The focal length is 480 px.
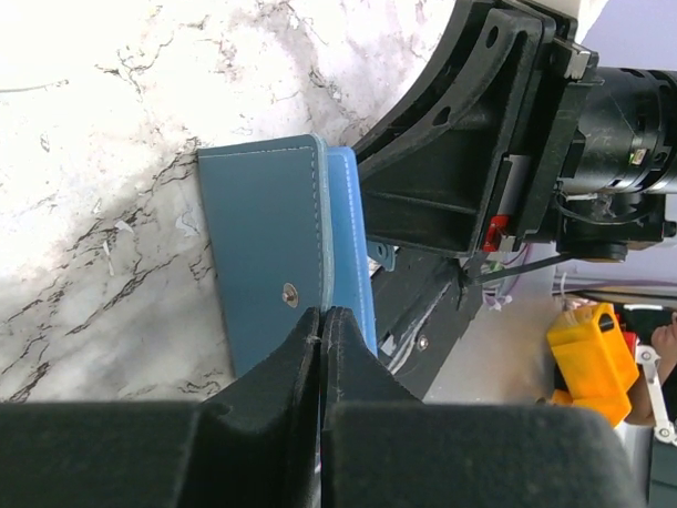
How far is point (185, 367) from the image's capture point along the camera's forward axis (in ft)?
0.632

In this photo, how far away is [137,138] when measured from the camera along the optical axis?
170mm

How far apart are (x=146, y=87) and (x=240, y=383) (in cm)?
12.9

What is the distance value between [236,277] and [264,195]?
3.9 centimetres

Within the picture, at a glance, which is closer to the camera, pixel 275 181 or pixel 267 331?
pixel 275 181

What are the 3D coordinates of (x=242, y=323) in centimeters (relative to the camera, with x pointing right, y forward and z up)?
(-3.9, 19.7, -2.8)

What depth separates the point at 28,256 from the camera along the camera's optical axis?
14.3 centimetres

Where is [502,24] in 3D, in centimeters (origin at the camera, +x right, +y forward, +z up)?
(5.8, 16.8, 8.1)

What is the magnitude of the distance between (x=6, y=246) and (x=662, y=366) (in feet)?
5.178

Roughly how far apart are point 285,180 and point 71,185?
0.067 metres

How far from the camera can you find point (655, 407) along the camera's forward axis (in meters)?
1.267

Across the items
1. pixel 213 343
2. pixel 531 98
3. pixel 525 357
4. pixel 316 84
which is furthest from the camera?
pixel 525 357

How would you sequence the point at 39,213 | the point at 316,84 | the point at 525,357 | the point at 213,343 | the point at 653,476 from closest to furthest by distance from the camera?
the point at 39,213 → the point at 213,343 → the point at 316,84 → the point at 525,357 → the point at 653,476

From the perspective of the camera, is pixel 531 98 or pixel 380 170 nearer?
pixel 531 98

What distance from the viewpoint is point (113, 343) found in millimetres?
167

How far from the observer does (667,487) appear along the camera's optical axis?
2.086m

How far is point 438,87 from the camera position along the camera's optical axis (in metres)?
0.209

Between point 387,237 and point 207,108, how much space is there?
95 mm

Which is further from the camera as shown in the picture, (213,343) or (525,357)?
(525,357)

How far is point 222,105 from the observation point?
0.201 metres

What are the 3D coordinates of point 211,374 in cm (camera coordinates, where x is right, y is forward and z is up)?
(-5.4, 20.4, -5.1)

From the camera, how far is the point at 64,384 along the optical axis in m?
0.154

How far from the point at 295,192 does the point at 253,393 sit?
0.090 meters
